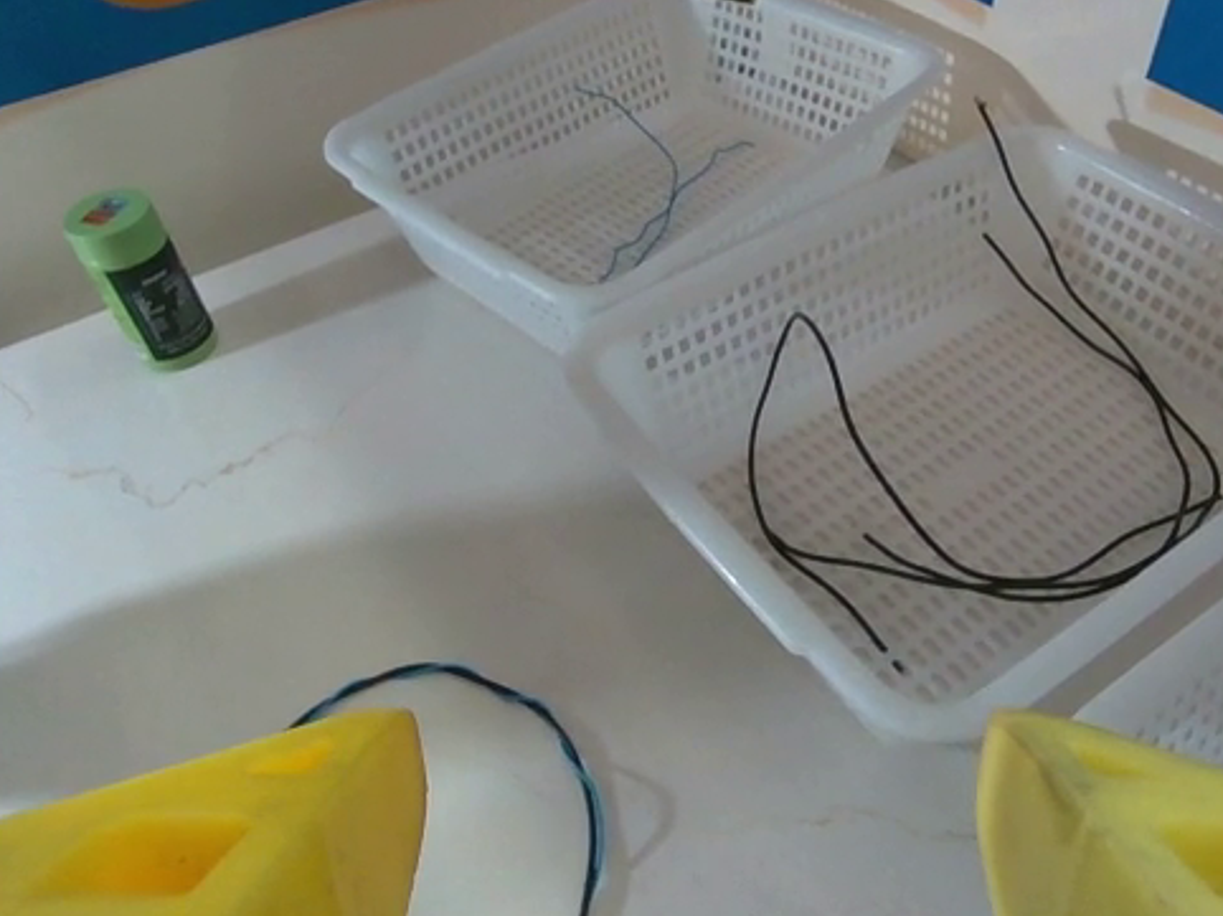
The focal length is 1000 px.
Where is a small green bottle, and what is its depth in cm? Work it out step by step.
Position in the image: (120, 239)
Endpoints: (96, 195), (185, 367)
Size in the image = √((185 - 96)² + (367 - 195)²) = 194 px
Physical size ≈ 11.4 cm
Distance = focal length × physical size / size in the image = 1000 × 11.4 / 194 = 58.8 cm
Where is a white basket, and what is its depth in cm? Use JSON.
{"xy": [1023, 447], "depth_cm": 54.8}
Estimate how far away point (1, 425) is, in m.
0.605
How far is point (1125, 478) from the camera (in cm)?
53.0
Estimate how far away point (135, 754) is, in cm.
45.2
